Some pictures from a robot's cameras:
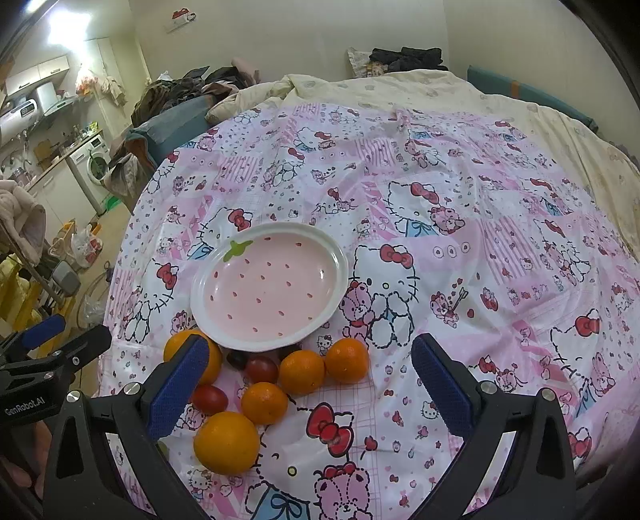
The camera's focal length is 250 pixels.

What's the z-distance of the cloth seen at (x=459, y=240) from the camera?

294 millimeters.

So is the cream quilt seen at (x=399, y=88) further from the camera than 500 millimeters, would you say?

Yep.

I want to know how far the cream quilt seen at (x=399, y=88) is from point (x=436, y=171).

867 millimeters.

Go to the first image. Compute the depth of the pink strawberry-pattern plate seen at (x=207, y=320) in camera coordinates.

266 millimeters.

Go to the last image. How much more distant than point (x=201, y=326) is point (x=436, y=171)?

142 millimeters.

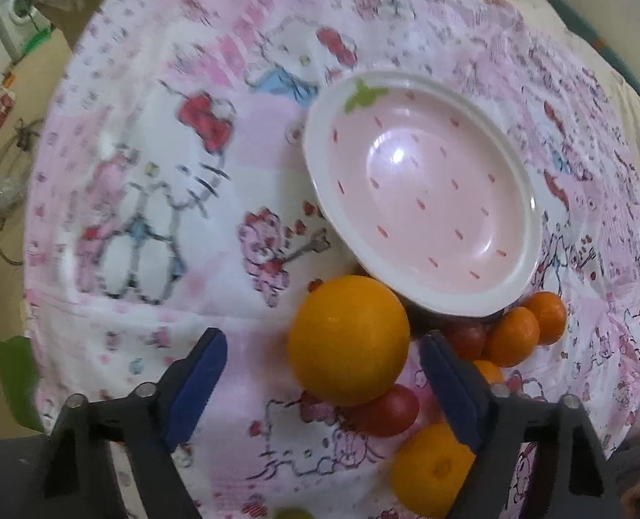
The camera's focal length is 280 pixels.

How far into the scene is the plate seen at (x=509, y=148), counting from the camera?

199 millimeters.

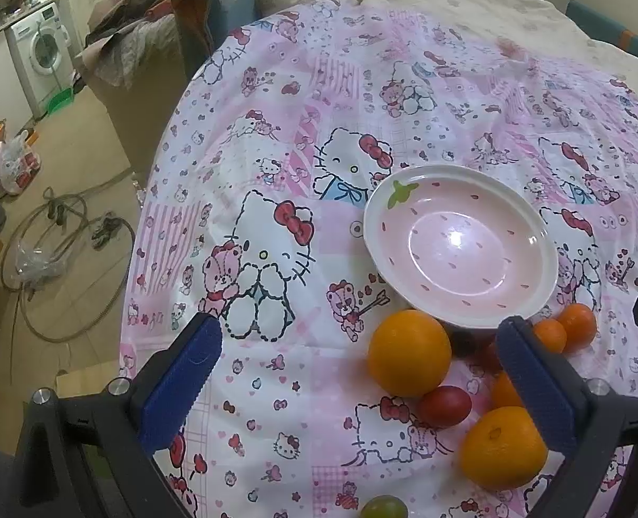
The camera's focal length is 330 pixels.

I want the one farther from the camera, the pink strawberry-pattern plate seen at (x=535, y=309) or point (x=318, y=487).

The pink strawberry-pattern plate seen at (x=535, y=309).

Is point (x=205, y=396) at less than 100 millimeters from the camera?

Nope.

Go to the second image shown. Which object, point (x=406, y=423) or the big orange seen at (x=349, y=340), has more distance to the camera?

Point (x=406, y=423).

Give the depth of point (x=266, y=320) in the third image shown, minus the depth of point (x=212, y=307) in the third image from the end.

-50 millimeters.

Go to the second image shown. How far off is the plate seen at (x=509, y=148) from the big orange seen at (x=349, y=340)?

230 millimeters.

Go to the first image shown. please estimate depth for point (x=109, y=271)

1243 millimeters.

